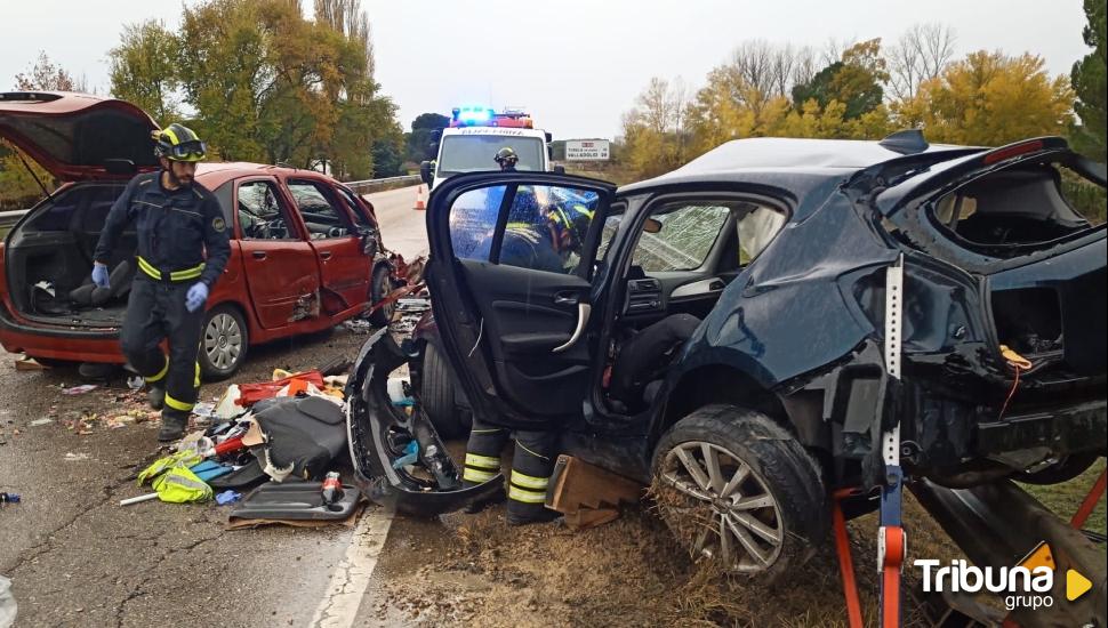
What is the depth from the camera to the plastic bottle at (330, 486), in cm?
389.8
